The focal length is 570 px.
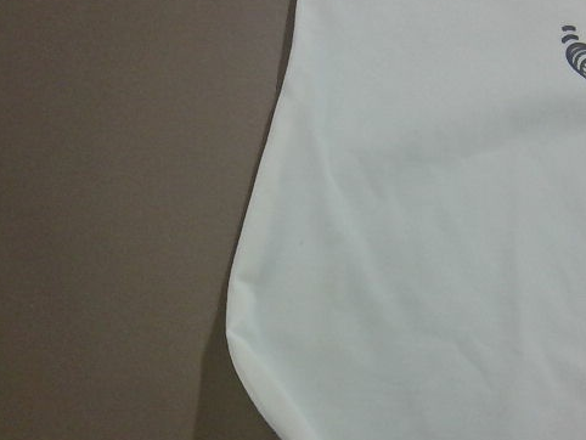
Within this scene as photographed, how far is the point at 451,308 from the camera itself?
9.16 inches

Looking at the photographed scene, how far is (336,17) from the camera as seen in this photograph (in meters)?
0.25

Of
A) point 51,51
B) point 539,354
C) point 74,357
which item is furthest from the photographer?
point 539,354

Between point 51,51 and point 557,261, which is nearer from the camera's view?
point 51,51

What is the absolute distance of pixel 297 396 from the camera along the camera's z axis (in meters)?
0.20

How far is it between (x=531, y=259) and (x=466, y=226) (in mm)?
34

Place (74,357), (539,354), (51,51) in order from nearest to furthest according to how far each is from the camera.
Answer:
(74,357) < (51,51) < (539,354)

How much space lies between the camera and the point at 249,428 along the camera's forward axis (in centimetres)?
19.6

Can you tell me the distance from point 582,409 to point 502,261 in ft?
0.23

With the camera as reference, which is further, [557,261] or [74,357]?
[557,261]

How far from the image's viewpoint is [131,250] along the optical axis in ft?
0.66

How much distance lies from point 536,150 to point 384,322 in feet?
0.38

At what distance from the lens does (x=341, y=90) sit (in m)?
0.24

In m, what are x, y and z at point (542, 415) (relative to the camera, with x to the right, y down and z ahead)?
(0.102, 0.080, 0.230)

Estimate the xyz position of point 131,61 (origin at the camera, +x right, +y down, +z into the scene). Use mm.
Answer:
(-62, -61, 220)

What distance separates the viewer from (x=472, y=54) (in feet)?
0.89

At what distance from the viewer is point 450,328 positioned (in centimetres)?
23.0

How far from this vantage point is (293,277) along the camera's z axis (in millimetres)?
214

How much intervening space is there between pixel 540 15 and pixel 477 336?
173mm

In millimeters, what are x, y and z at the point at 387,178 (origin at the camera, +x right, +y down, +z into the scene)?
(40, -18, 240)

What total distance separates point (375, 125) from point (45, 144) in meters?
0.13

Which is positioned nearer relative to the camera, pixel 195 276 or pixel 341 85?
pixel 195 276

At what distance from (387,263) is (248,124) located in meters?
0.08
